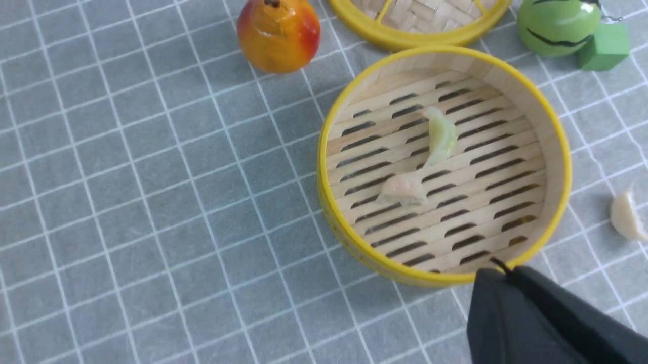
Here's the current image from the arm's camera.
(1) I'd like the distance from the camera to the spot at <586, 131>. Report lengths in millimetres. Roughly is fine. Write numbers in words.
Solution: Four hundred seventy-two millimetres
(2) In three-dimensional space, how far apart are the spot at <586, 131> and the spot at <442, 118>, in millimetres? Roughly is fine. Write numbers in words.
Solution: One hundred sixty-nine millimetres
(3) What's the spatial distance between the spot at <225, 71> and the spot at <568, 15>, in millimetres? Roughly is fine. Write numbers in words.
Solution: Three hundred thirty-five millimetres
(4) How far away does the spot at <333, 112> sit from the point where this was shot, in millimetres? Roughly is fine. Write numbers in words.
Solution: Four hundred millimetres
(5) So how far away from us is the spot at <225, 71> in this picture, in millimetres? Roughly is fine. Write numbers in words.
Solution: Four hundred seventy-one millimetres
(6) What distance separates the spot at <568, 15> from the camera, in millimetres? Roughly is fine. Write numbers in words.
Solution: Four hundred twenty-seven millimetres
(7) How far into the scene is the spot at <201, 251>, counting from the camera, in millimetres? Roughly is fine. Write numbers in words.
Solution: Four hundred thirty-two millimetres
